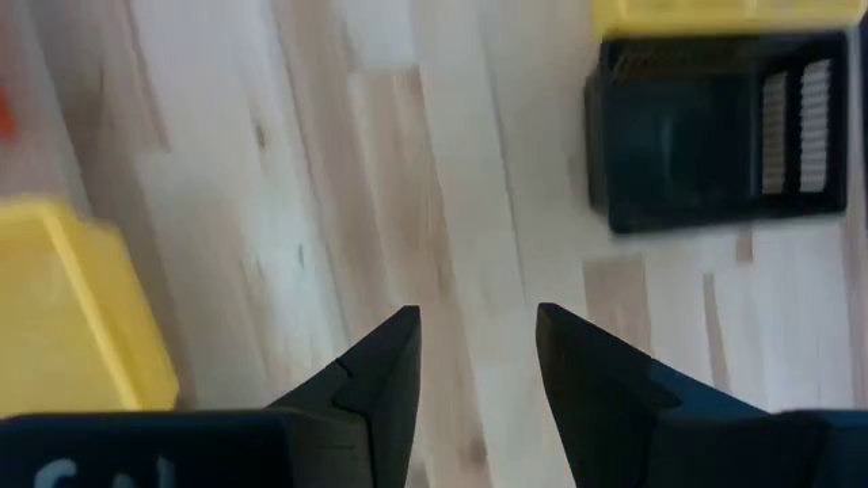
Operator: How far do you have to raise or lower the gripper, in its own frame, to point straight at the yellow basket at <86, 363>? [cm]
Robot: 7.3 centimeters down
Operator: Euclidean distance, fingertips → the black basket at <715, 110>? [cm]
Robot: 29.0 centimeters
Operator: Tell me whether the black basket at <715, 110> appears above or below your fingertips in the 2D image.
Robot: Above
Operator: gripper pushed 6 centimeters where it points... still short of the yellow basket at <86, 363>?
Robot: Yep
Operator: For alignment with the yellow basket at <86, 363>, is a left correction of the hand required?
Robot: Yep
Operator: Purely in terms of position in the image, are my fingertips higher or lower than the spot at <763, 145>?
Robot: Lower
